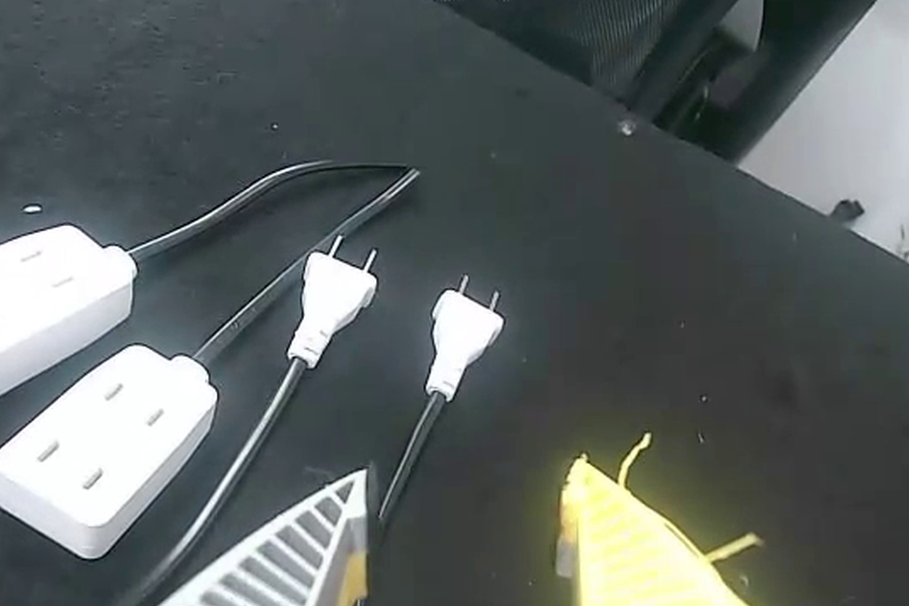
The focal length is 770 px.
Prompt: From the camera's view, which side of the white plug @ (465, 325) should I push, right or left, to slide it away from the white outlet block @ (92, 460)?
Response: left

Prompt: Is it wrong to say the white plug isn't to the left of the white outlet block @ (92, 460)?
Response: no

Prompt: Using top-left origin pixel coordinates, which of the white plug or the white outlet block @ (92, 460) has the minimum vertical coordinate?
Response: the white plug

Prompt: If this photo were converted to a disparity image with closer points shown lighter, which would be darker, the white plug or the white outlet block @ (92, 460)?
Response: the white plug

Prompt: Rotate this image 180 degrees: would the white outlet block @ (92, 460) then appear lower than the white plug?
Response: no

